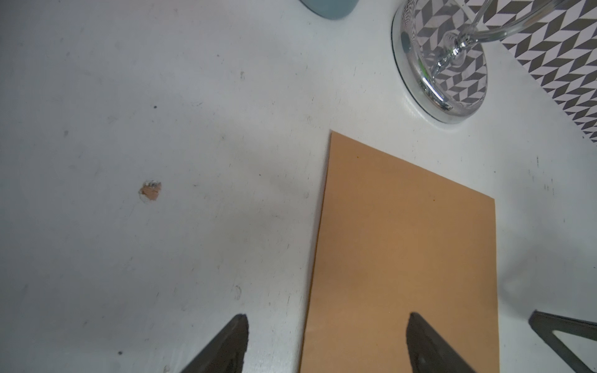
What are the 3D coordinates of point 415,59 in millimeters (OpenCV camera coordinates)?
(115, -144, 233)

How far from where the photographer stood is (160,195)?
5.04 inches

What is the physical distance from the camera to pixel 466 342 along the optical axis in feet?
0.731

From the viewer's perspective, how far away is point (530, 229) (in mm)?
320

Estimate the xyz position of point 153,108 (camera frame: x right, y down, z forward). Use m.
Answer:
(-0.102, -0.053, 0.133)

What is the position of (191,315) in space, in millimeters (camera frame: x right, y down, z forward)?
(-73, 67, 126)

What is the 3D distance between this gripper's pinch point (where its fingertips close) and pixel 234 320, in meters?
0.034

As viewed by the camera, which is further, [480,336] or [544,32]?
[544,32]

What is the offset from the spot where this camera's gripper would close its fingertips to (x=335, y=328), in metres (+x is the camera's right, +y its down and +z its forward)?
(0.018, 0.046, 0.067)

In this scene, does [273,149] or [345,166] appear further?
[345,166]

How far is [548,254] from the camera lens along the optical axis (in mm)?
332

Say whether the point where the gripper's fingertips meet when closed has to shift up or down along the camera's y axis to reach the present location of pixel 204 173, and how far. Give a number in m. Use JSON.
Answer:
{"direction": "up", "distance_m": 0.065}

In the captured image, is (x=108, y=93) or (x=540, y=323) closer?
(x=108, y=93)

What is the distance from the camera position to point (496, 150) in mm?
314

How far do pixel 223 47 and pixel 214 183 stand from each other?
100 mm

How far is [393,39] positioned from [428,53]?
0.043m

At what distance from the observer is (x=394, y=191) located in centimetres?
21.1

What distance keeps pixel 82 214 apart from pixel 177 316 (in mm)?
73

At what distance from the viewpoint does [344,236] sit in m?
0.179

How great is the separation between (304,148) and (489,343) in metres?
0.293

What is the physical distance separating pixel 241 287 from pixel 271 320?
3.0cm

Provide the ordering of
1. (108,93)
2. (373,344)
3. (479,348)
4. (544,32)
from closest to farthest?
1. (108,93)
2. (373,344)
3. (479,348)
4. (544,32)

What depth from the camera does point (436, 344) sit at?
71 millimetres

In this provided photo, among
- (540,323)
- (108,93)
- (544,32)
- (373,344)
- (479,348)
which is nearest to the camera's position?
(108,93)

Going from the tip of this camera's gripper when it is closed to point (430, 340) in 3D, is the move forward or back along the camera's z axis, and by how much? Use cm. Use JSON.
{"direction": "back", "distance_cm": 2.2}

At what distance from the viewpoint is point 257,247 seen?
0.147m

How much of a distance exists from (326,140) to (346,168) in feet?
0.099
